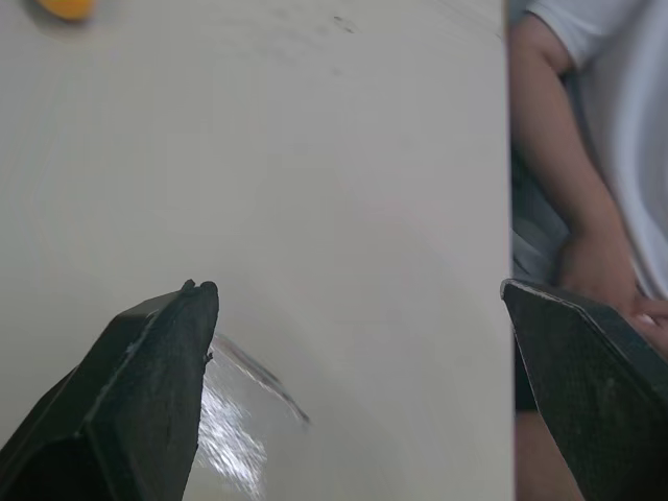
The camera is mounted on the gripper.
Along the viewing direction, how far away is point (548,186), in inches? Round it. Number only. 20
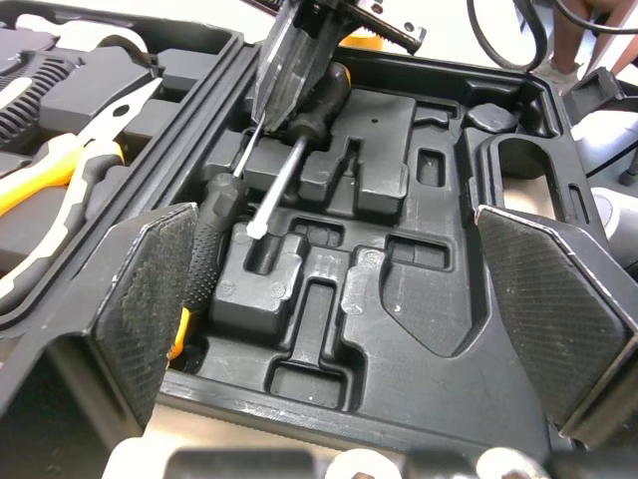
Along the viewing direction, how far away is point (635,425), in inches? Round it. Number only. 2
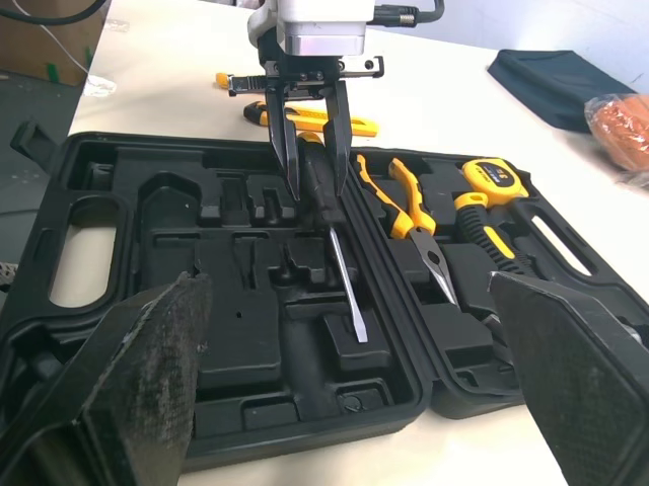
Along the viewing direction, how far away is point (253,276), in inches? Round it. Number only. 9
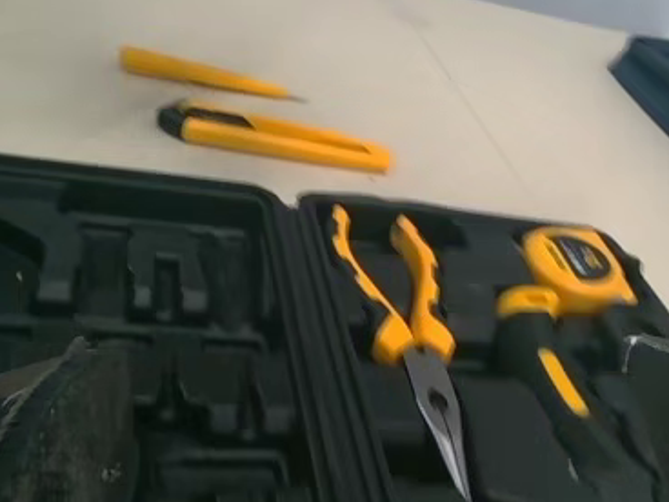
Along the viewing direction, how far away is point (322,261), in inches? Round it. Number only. 12
